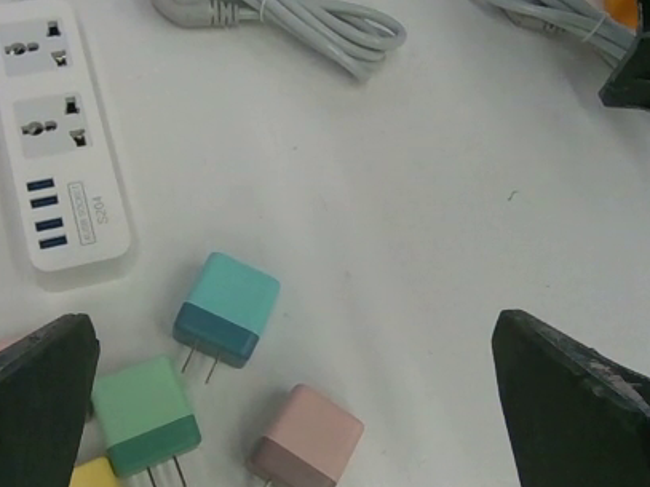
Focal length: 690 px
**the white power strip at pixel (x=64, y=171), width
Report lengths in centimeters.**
4.9

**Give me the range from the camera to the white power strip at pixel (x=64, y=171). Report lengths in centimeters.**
34.3

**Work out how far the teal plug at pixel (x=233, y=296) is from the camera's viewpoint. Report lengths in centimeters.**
34.2

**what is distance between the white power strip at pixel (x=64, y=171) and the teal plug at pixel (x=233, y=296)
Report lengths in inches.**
4.1

